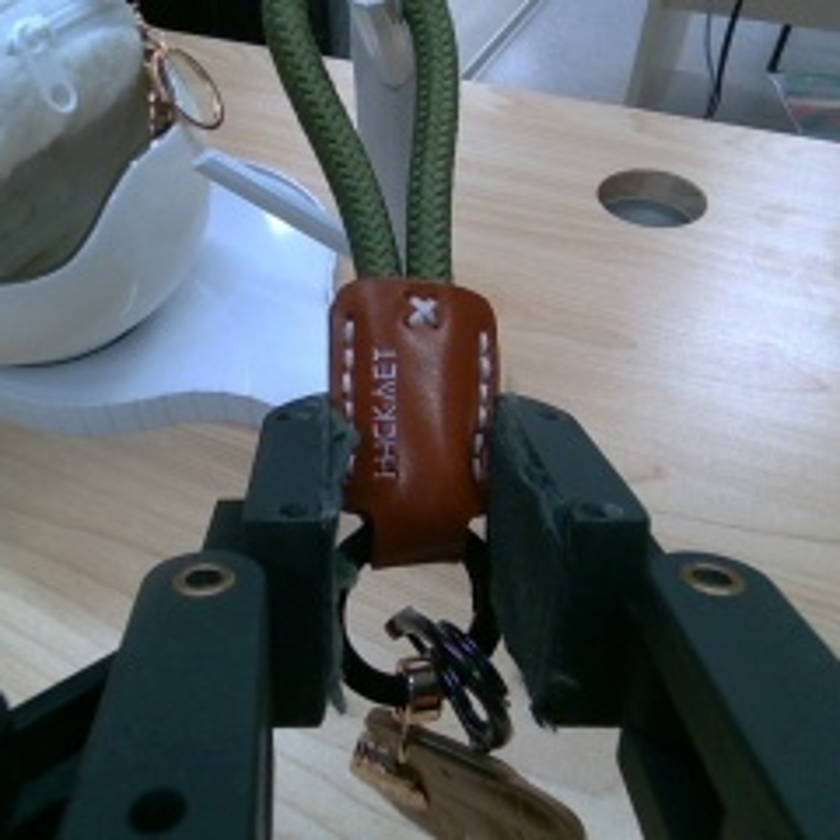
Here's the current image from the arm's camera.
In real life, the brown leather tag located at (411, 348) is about 4 centimetres long.
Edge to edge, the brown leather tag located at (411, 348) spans 2 centimetres.
